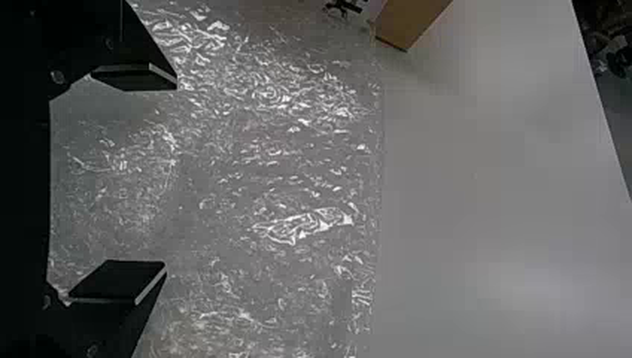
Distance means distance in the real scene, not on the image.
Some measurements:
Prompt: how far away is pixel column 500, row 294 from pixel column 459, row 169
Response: approximately 9.9 cm

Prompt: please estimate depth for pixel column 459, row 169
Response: approximately 26.8 cm

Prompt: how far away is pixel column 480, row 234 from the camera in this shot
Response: approximately 25.0 cm

